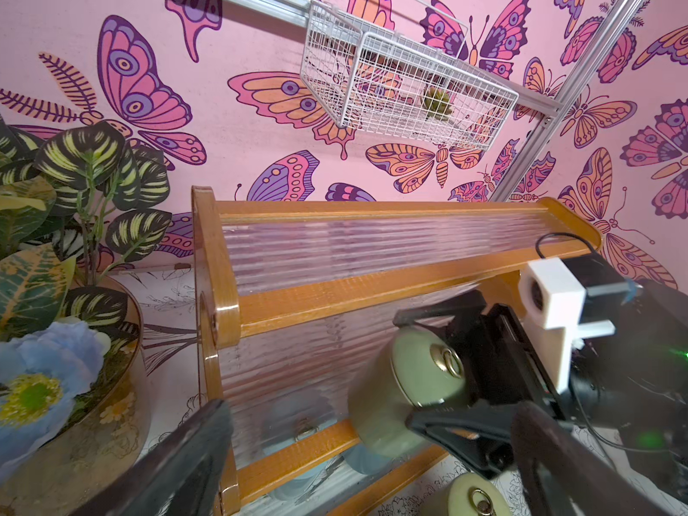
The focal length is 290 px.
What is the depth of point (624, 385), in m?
0.21
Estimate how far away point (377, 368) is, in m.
0.23
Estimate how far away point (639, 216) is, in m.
0.64
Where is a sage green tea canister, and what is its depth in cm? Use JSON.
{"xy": [413, 375], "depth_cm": 21.1}
